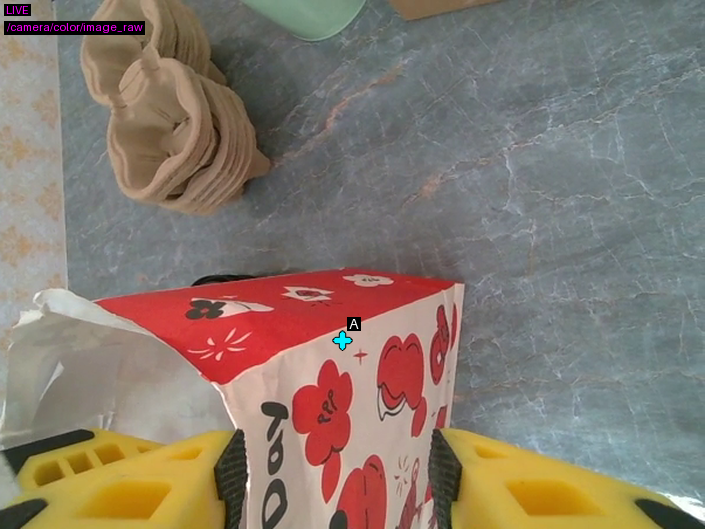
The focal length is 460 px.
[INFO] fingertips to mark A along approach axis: 78mm
